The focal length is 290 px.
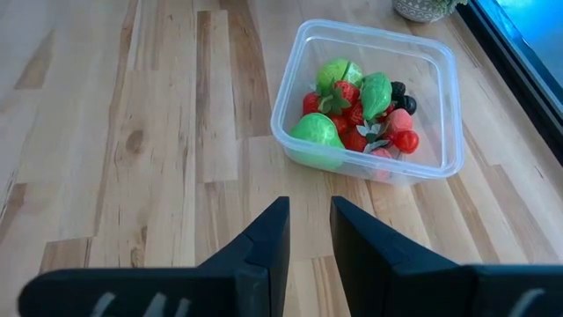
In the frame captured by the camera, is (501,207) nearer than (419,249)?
No

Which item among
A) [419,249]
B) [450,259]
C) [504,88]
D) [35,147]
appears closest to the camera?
[419,249]

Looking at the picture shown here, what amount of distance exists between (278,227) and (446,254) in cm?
25.6

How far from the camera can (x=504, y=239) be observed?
0.920ft

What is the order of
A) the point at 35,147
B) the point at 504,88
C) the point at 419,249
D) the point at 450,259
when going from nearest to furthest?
the point at 419,249 < the point at 450,259 < the point at 35,147 < the point at 504,88

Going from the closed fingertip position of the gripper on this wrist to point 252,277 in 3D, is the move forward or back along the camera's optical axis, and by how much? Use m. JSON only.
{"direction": "back", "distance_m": 0.065}

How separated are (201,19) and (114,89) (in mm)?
154

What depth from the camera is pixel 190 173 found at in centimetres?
28.9

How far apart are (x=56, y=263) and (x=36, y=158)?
113 mm

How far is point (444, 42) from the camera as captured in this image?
41.3cm

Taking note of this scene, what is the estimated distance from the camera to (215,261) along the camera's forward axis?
2.39 inches

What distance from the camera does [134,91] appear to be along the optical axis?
13.06 inches

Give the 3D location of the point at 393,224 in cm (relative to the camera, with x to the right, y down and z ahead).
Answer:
(10.6, 6.3, 27.9)

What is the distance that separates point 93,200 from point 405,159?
31.9cm

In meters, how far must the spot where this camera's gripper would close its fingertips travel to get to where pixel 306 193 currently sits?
0.180

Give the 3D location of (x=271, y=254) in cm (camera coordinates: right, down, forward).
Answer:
(-0.3, 2.1, 6.4)

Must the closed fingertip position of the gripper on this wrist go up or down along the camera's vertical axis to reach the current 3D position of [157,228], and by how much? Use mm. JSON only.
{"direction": "down", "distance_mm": 44}

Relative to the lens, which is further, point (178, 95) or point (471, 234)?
point (178, 95)

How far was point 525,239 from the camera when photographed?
0.282 metres

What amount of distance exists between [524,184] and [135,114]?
0.436m

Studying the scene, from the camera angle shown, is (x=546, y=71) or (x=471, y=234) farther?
(x=546, y=71)

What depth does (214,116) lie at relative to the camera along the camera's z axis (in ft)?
1.058

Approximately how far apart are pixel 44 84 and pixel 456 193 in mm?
475

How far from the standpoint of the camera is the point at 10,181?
0.272 m

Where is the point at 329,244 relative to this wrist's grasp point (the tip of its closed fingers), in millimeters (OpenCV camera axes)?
(31, 59, 157)

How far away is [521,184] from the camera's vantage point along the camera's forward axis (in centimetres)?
31.1

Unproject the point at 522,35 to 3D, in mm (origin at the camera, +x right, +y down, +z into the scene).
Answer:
(357, -187, 426)
